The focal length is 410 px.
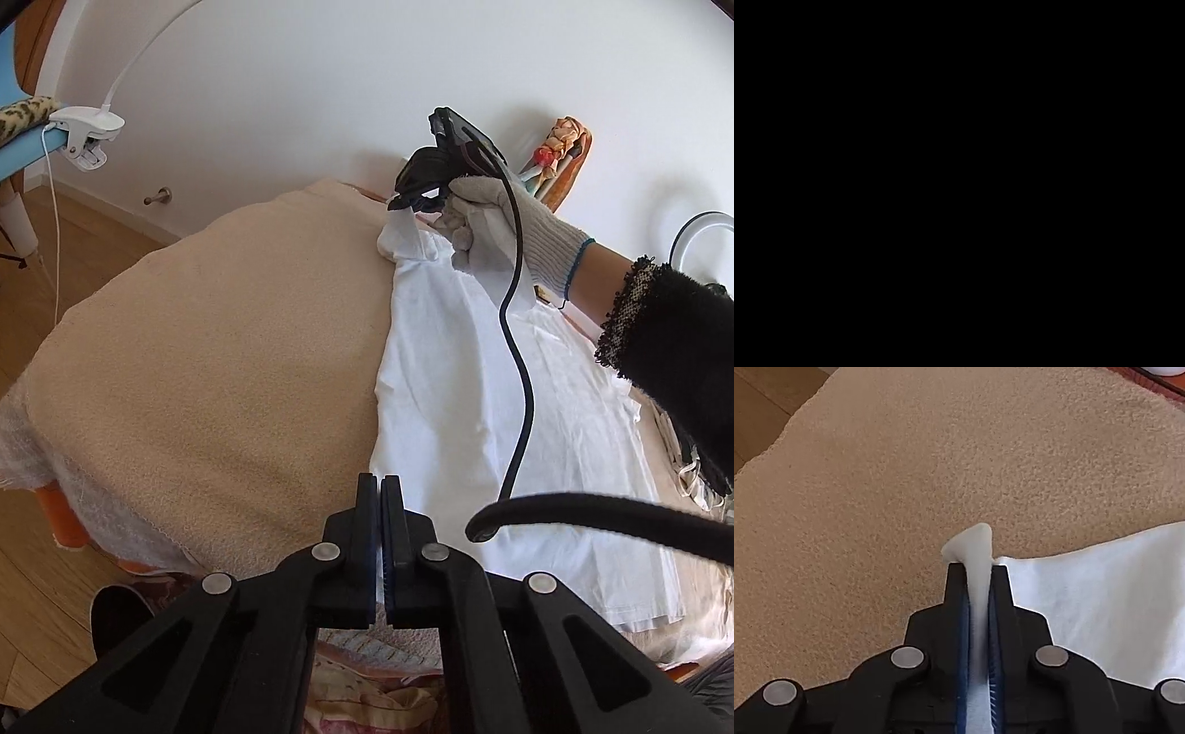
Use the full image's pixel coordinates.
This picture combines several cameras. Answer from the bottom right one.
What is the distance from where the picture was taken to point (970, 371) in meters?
0.184

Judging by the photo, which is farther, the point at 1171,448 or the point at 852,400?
the point at 852,400

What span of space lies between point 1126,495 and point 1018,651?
97 millimetres

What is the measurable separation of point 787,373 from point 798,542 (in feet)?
2.157

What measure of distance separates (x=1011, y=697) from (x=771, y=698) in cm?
4.6

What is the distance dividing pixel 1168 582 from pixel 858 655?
0.385 ft

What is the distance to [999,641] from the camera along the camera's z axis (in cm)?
9.2

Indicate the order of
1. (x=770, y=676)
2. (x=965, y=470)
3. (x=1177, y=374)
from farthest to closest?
1. (x=1177, y=374)
2. (x=965, y=470)
3. (x=770, y=676)

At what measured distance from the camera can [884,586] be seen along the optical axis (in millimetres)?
151

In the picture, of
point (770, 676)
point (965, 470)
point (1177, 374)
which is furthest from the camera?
point (1177, 374)

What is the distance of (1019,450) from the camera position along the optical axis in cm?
16.6

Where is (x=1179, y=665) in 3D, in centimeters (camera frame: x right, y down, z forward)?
(7.7, 4.4, 12.6)

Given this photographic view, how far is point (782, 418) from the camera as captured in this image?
2.104ft

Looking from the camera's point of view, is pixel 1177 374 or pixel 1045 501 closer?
pixel 1045 501

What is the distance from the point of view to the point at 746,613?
150mm

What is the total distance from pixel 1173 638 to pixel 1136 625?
1.5 cm

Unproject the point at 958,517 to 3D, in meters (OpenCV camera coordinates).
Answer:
(0.000, -0.013, 0.158)

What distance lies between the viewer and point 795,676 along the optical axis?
0.141m

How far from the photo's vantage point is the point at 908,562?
15.4cm

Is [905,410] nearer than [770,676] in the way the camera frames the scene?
No

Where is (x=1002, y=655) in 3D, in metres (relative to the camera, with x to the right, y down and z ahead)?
(0.009, 0.023, 0.088)

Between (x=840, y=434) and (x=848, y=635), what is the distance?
9.1cm

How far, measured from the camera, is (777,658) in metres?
0.144
